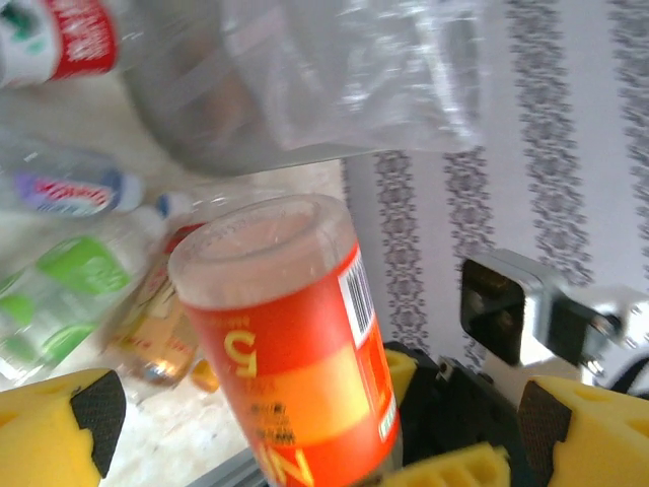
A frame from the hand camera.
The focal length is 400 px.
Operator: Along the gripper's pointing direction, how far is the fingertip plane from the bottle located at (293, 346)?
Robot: 0.6 inches
